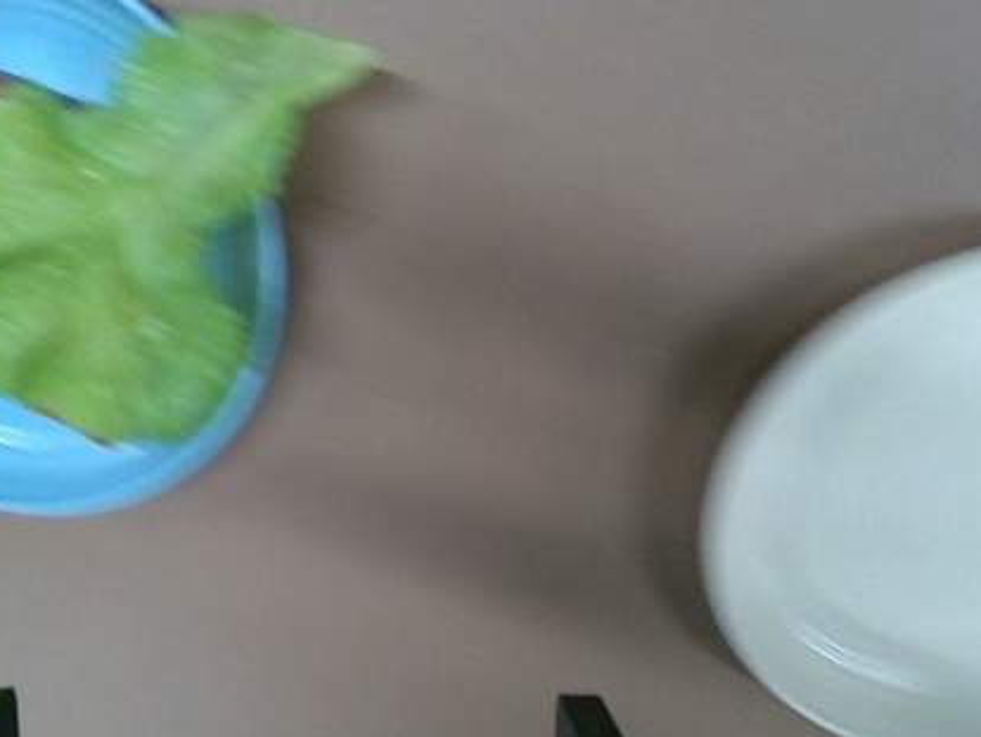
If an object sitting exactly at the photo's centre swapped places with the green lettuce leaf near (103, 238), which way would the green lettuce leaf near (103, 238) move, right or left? right
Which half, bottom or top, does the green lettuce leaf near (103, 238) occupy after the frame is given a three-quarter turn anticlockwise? top
